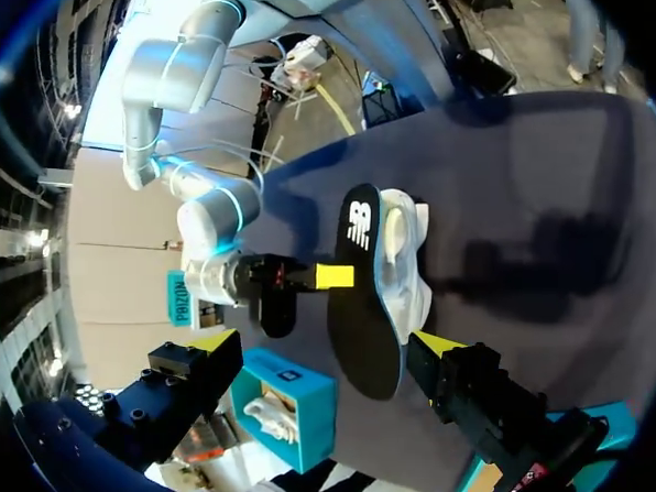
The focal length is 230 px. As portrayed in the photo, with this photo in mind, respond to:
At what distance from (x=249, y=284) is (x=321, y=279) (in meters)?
0.116

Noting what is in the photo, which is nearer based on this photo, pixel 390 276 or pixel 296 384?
pixel 390 276

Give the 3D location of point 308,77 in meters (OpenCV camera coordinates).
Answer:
(-0.173, -1.565, 1.747)

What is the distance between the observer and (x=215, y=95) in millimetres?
1872

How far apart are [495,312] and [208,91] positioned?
61.1cm

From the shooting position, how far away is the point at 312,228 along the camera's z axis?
641 mm

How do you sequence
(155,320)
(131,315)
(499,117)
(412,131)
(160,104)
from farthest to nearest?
1. (155,320)
2. (131,315)
3. (412,131)
4. (499,117)
5. (160,104)

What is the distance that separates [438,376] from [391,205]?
13.38 inches

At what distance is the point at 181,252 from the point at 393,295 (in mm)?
2099

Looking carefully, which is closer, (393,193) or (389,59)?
(393,193)

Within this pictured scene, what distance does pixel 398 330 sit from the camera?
1.278 ft

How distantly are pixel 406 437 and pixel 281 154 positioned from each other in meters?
2.240

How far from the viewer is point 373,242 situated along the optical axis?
236 mm

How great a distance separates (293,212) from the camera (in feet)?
2.289

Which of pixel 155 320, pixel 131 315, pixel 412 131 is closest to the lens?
pixel 412 131

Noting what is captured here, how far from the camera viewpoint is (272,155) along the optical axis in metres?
2.145

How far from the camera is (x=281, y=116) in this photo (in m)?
2.158

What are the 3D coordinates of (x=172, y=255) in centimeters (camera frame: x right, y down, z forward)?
(-143.0, 9.0, 179.6)

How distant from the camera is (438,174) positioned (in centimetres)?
41.7

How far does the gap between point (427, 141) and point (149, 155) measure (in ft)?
2.119

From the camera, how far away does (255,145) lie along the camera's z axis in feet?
7.666

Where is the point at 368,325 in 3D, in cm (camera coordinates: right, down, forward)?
(4.2, 8.3, 23.2)
